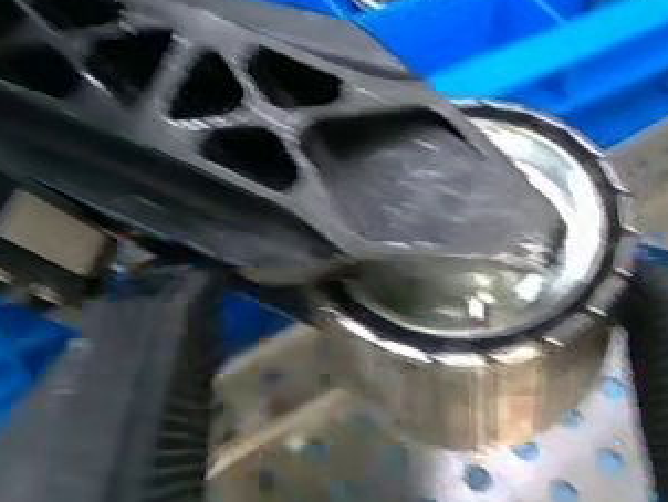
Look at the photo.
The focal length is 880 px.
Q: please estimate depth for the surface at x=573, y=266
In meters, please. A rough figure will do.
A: Approx. 0.10 m.
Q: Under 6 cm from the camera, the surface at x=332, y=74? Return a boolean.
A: False
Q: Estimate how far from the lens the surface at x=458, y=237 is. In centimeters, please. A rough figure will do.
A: Approx. 9 cm.
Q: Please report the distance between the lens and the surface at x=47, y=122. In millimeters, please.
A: Approx. 96 mm.
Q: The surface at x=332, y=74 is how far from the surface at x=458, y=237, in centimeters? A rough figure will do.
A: Approx. 2 cm.
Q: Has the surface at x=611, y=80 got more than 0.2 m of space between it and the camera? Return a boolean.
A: True
